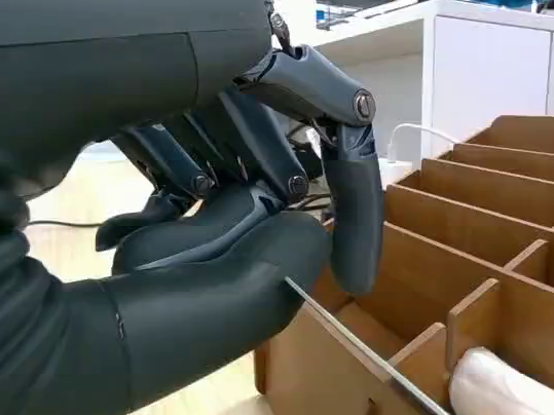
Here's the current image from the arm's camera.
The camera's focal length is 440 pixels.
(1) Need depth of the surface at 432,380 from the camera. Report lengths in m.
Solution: 0.129 m.
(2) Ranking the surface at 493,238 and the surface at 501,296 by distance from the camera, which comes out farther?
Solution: The surface at 493,238.
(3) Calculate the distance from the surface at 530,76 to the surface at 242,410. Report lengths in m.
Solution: 0.432 m.
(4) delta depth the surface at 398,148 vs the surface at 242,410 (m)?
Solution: 0.181 m.
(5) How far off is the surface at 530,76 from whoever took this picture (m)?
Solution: 0.434 m.
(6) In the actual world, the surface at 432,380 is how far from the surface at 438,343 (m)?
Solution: 0.012 m.
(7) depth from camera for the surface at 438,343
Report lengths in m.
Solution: 0.128 m.
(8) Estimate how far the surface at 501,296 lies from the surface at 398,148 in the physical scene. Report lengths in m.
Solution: 0.277 m.
